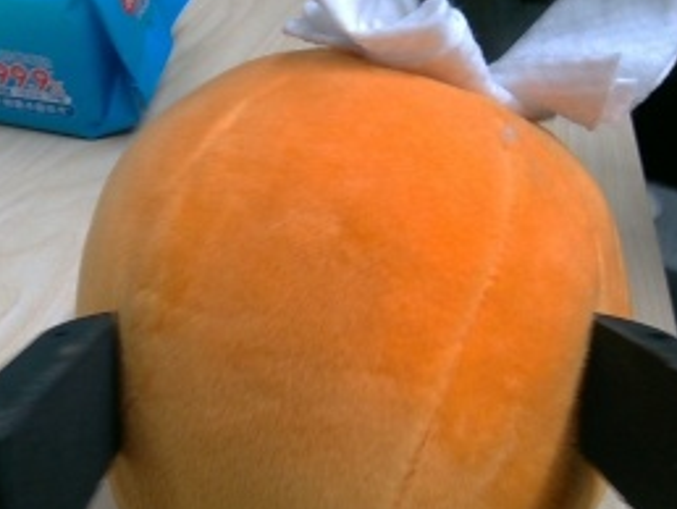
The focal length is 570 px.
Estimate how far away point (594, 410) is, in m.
0.09
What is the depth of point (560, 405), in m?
0.09
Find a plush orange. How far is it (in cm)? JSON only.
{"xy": [352, 253], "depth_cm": 7.7}
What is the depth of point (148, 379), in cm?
8.3
